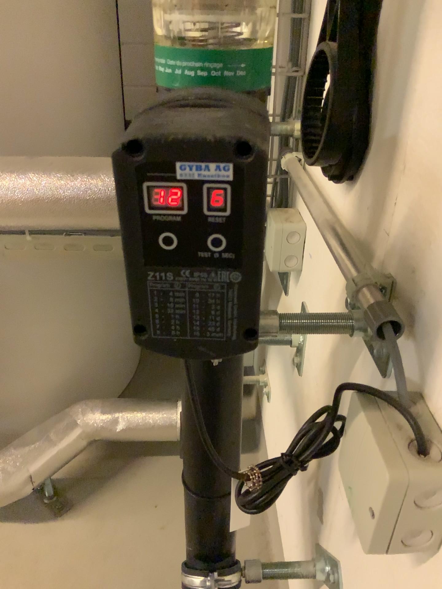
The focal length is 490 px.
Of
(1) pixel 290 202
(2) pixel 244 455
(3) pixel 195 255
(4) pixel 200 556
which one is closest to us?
(3) pixel 195 255

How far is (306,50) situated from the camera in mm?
648

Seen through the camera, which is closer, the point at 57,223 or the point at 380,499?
the point at 380,499

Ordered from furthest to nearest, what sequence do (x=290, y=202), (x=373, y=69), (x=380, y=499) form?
1. (x=290, y=202)
2. (x=373, y=69)
3. (x=380, y=499)

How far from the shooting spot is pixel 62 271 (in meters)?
1.17

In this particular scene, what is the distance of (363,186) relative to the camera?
468mm

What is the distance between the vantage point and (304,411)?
2.58 ft

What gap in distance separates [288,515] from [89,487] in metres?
0.56

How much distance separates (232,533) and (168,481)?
24.9 inches

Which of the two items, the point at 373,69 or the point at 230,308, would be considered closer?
the point at 230,308

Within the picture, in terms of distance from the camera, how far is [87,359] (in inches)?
52.7

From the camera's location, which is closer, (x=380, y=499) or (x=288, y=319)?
(x=380, y=499)

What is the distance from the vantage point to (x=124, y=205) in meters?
0.35

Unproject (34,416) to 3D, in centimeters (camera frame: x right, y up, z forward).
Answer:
(-48, -33, 126)

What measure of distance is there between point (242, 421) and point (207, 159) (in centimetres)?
132

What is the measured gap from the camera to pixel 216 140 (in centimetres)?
22

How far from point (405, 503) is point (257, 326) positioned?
15 cm

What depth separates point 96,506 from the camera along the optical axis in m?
1.17

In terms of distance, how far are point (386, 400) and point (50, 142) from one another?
36.0 inches

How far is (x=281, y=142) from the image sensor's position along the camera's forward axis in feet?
2.32

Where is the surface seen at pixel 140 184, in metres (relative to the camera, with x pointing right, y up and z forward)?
(-0.04, 0.05, 0.24)

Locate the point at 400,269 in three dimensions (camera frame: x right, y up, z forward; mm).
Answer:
(142, 15, 387)

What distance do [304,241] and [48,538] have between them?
0.89 m
